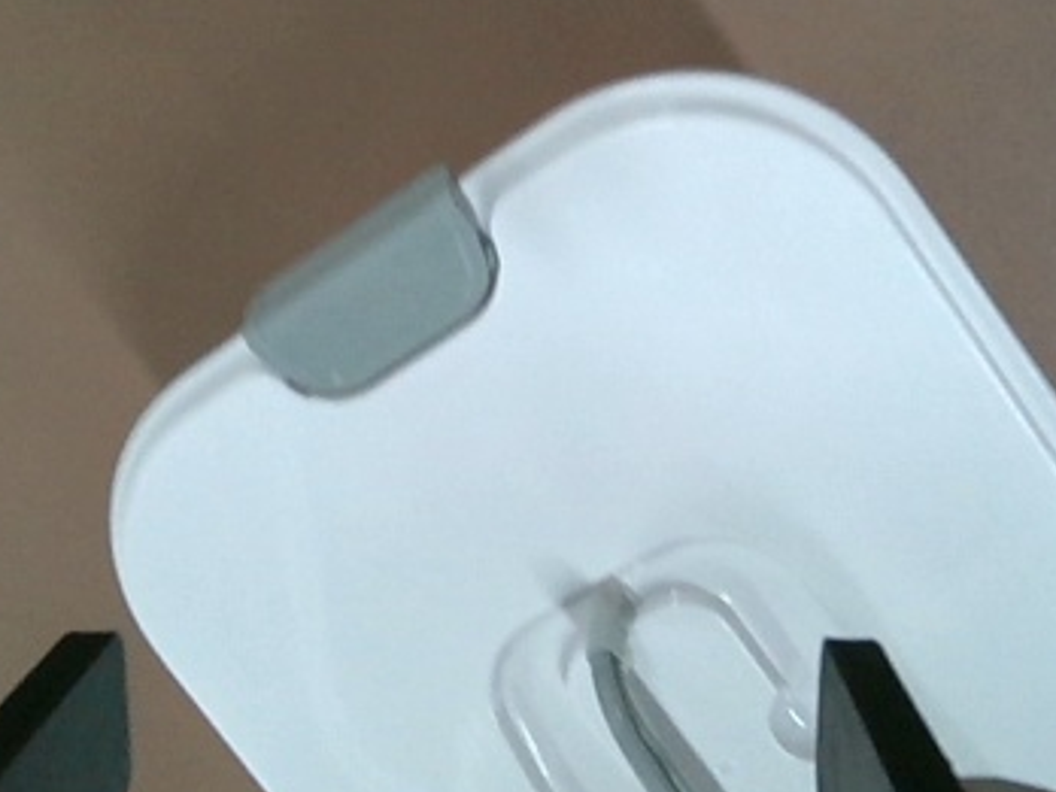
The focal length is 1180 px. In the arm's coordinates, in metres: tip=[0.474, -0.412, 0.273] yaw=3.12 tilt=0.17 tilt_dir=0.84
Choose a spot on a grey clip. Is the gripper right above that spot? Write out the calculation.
Grey clip: at (377, 295)
Going straight down, the gripper lands at: (563, 398)
Offset right in the picture: about -0.044 m
Offset up in the picture: about 0.027 m
Picture right, in the arm's axes = (cos(yaw), sin(yaw)) = (cos(3.12), sin(3.12)) = (-1.000, 0.022)
Picture up, in the arm's axes = (-sin(yaw), cos(yaw)) = (-0.022, -1.000)
Move = offset right * picture right + offset up * picture up = -0.044 * (-1.000, 0.022) + 0.027 * (-0.022, -1.000) = (0.043, -0.028) m
Target = tip + move = (0.474, -0.412) + (0.043, -0.028) = (0.517, -0.440) m
Length of the move = sqrt(0.043^2 + (-0.028)^2) = 0.051 m
Lined up (within 0.02 m)? 0.051 >= 0.02, so no
